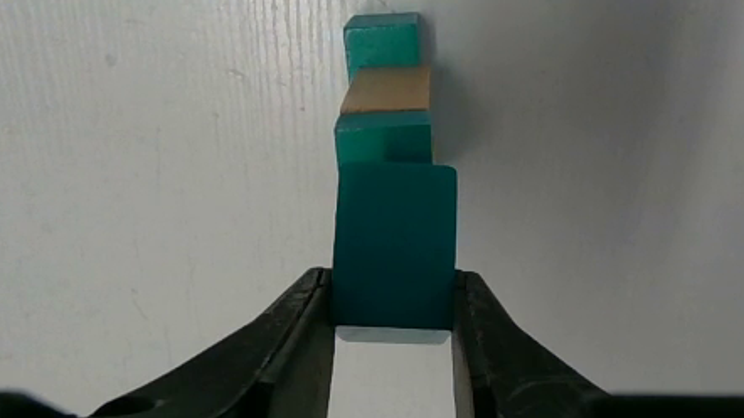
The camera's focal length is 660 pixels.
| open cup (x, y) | open cup not visible |
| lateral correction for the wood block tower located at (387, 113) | left 0.3 cm |
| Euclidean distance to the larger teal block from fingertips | 1.1 cm |
